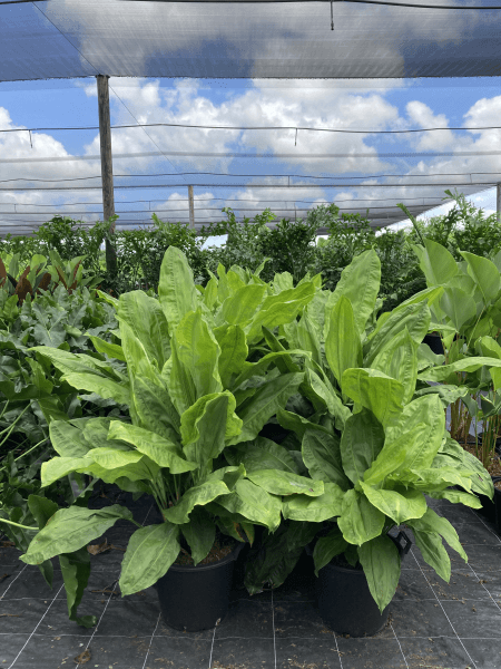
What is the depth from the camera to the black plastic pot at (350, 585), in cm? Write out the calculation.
Opposite edges: (404, 532), (334, 631)
Physical size across the line of sight ≈ 31.8 cm
Size in pixels = sqrt((404 - 334)^2 + (631 - 532)^2) = 121 px
Focal length ≈ 470 px
Depth = focal length * physical size / size in pixels = 470 * 31.8 / 121 = 123.5 cm
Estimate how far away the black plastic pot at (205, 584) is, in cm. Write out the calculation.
Opposite edges: (242, 543), (167, 625)
Physical size across the line of sight ≈ 29.2 cm
Size in pixels = sqrt((242 - 167)^2 + (625 - 543)^2) = 111 px
Depth = focal length * physical size / size in pixels = 470 * 29.2 / 111 = 123.6 cm
